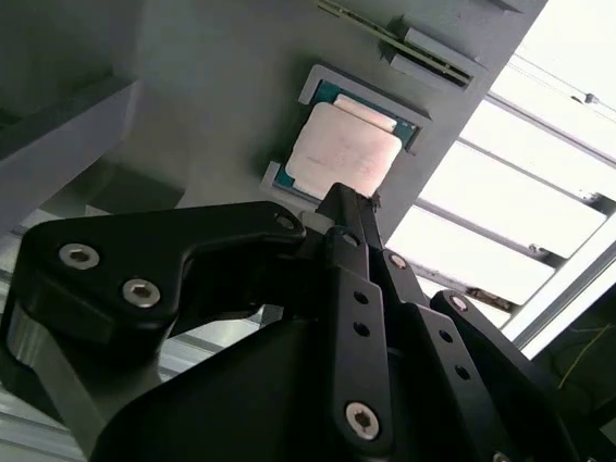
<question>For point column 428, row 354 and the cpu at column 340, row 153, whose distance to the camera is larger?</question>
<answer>The cpu at column 340, row 153.</answer>
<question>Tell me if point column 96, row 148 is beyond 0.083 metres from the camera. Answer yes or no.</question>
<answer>Yes.</answer>
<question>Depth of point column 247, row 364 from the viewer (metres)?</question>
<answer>0.073 metres.</answer>
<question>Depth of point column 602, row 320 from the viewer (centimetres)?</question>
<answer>128.9 centimetres.</answer>
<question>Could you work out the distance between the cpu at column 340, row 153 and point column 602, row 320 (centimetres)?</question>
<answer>144.4 centimetres.</answer>
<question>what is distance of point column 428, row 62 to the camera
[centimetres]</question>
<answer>16.0 centimetres.</answer>
